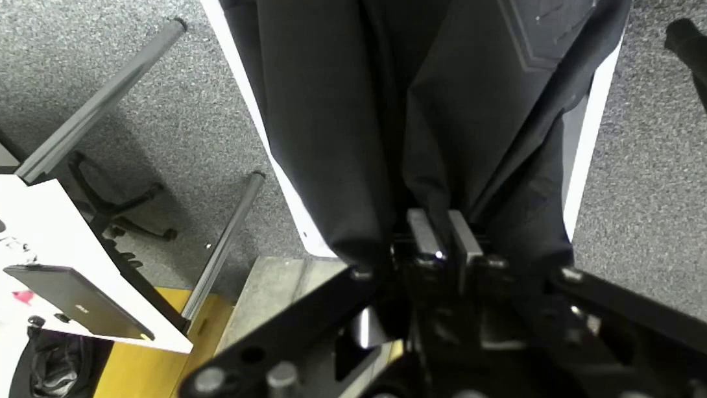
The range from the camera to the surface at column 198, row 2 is 1.28 m.
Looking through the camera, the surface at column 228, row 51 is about 0.48 m away.
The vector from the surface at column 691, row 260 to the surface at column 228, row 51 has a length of 1.82 m.
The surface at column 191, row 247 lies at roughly 2.42 m from the camera.
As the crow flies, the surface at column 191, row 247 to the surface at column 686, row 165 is 2.20 m.
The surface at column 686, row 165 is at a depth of 1.34 m.
